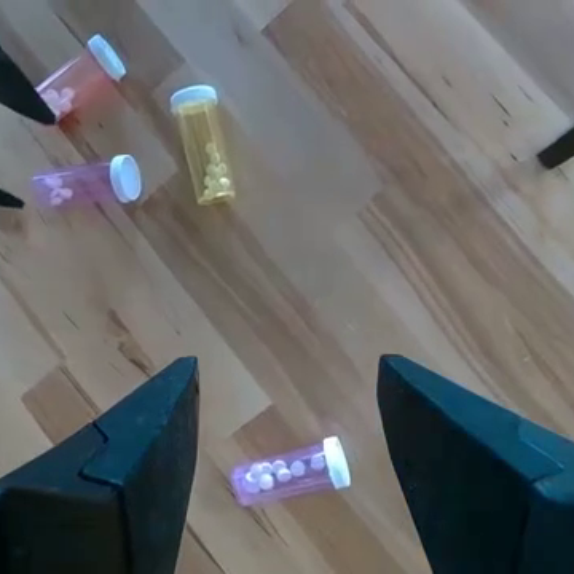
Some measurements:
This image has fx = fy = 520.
If a conveyor moved the pink bottle located at (83, 80) sideways until it reached the gripper, would it carry the pink bottle located at (83, 80) right or left in the camera image? Answer: right
If a bug swapped left and right in a detector, which object would it wrongly call the left one, the yellow bottle located at (193, 102) or the white cap located at (104, 55)? Answer: the yellow bottle
If some code reports x(the yellow bottle located at (193, 102)) < x(the white cap located at (104, 55)) for this photo, which way across the image, left or right, does its x-axis run? Answer: left
